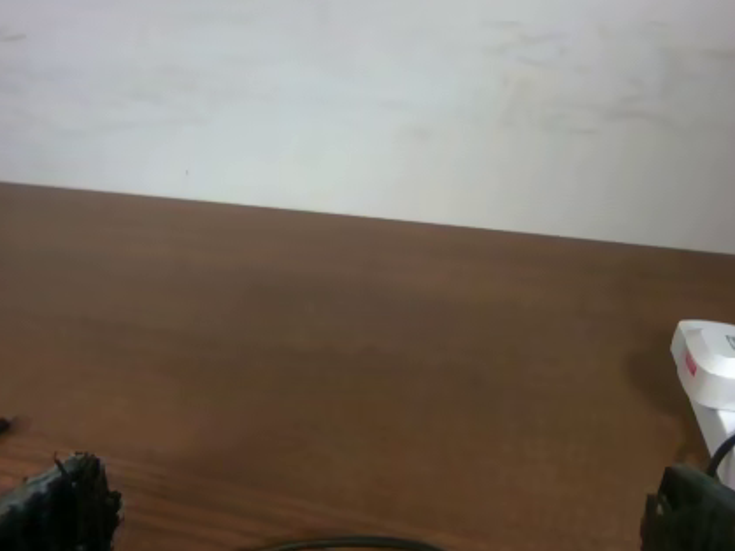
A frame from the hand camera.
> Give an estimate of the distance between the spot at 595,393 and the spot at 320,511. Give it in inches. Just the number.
8.1
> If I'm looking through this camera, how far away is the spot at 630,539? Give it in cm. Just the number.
28.4
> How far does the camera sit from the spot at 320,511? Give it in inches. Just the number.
11.7
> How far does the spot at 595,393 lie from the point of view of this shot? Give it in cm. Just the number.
38.4
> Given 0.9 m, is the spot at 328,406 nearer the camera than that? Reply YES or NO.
YES
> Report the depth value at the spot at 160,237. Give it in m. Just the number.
0.595
